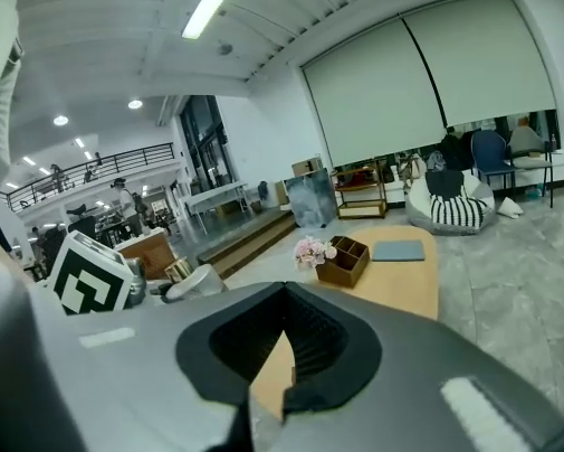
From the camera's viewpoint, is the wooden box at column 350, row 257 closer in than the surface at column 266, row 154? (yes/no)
yes
